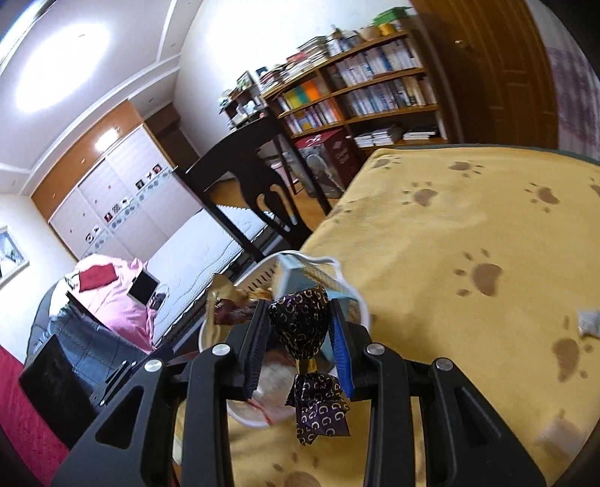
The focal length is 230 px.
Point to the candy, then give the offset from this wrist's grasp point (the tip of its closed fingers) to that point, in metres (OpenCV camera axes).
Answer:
(300,321), offset (0.000, 0.000, -0.021)

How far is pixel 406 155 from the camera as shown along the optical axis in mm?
412

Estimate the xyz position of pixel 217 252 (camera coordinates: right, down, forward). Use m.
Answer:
(-0.517, 0.036, 1.421)

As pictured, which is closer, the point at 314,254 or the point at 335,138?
the point at 314,254

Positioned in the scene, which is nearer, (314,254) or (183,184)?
(314,254)

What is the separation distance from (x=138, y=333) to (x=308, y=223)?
1533mm

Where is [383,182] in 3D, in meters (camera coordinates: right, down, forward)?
(0.154, -0.117, 0.388)

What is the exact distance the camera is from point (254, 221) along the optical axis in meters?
1.485

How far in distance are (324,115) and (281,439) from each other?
211.0 centimetres

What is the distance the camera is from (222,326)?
7.66 inches

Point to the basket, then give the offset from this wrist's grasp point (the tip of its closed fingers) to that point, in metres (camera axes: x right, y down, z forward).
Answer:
[350,290], offset (0.044, 0.001, 0.065)

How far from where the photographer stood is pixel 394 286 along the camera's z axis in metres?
0.252

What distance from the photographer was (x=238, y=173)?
69.9 cm

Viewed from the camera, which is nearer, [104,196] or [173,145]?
[104,196]

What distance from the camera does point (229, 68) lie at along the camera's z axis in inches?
85.53

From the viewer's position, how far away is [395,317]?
22.7 centimetres

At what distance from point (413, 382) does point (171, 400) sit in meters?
0.089

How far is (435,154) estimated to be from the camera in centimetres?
37.4

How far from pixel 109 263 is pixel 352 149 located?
253.6 cm
